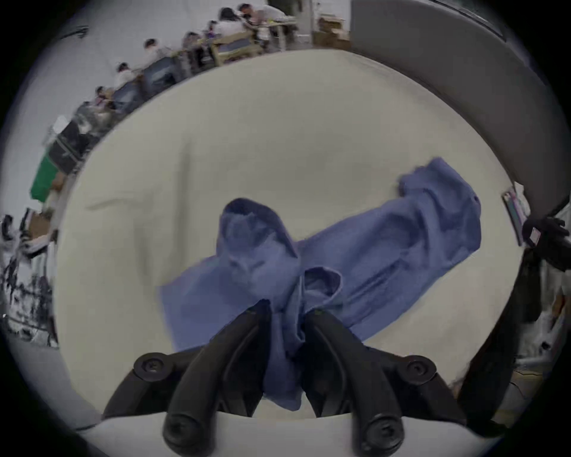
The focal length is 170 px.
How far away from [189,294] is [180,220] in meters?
0.111

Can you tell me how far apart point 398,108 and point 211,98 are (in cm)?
55.1

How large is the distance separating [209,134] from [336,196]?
29.5 centimetres

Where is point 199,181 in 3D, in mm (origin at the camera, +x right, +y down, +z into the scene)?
(-141, -78, 248)

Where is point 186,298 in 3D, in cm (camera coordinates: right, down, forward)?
(-12.2, 8.5, 17.3)

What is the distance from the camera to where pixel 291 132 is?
0.908 feet

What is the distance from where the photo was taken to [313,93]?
13.52 inches

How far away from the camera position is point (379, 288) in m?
0.157

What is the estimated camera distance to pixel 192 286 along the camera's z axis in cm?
17.6

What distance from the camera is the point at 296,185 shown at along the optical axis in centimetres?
22.8

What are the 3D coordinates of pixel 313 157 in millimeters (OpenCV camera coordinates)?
(43, -112, 247)

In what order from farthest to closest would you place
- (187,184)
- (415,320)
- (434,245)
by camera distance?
(187,184)
(434,245)
(415,320)

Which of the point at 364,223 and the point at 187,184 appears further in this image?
the point at 187,184

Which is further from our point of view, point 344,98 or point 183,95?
point 183,95

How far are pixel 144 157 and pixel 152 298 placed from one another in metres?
0.363

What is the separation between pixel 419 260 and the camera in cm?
16.9

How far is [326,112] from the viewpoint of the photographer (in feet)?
0.986

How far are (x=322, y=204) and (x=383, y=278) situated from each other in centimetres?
11.7

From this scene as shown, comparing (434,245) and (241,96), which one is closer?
(434,245)

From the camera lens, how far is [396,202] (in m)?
0.196

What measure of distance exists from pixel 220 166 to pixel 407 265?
30.9 cm

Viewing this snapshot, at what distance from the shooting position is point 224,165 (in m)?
0.257

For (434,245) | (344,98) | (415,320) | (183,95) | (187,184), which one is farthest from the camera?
(183,95)
